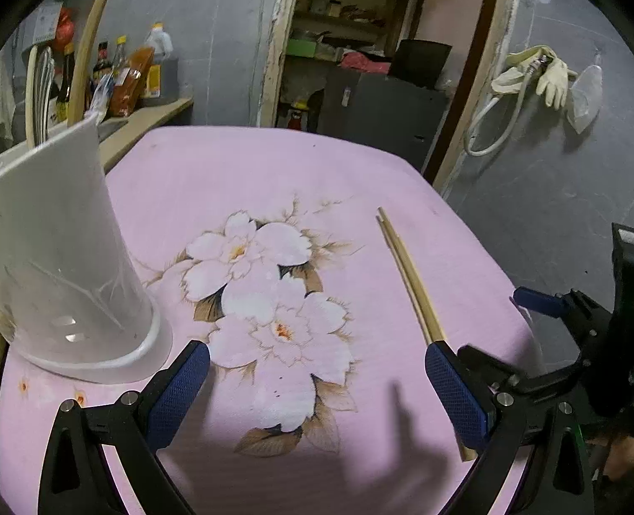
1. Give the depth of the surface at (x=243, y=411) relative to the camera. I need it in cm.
11.1
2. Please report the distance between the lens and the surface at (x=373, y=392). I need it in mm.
135
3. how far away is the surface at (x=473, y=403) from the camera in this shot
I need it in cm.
6.1
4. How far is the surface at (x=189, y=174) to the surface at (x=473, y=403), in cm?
31.3
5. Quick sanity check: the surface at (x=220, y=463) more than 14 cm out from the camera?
no
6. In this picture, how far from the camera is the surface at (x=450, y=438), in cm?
11.4
